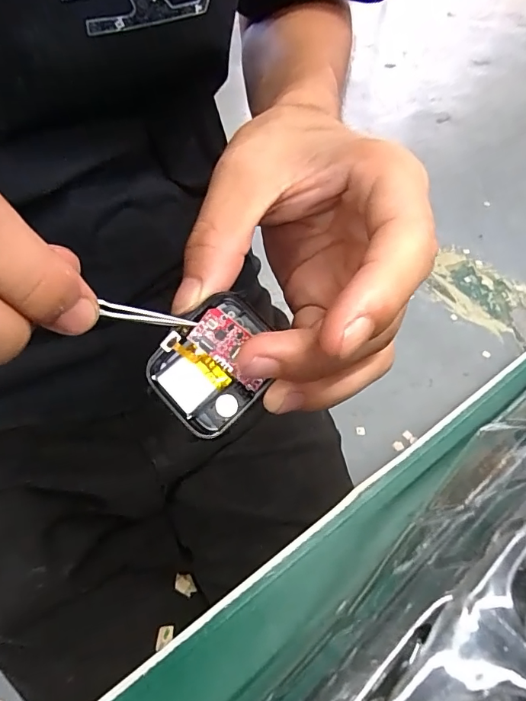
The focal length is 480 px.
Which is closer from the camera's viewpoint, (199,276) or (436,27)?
(199,276)

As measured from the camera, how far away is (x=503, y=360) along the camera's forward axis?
983mm

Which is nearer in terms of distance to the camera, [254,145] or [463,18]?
[254,145]

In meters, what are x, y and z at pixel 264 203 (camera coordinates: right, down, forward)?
(0.000, -0.052, 0.168)

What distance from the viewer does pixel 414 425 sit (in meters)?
0.925

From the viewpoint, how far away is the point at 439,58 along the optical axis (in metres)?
2.006

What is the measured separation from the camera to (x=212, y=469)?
1.142 feet

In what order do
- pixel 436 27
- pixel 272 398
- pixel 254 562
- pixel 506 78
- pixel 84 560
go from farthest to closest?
pixel 436 27 > pixel 506 78 > pixel 254 562 > pixel 84 560 > pixel 272 398

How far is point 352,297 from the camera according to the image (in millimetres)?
115

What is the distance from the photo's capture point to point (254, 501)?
0.351m

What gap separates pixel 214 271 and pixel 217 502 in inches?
9.13

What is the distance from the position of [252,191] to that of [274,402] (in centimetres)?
7.5

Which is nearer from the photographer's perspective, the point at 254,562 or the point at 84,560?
the point at 84,560

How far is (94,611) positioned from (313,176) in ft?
1.016

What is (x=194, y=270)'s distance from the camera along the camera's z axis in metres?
0.165

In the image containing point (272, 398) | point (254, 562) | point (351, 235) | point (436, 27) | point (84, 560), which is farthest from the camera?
point (436, 27)

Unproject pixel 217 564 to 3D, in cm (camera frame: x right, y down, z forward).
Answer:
(-3.5, 16.6, 36.9)

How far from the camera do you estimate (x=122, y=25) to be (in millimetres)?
219

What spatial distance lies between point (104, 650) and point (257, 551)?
12.1cm

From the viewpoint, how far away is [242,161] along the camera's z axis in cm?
17.0

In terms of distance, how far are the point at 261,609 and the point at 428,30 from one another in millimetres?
2524

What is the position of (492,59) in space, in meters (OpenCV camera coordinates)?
(0.916, -1.159, 1.894)

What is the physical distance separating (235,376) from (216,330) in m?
0.017
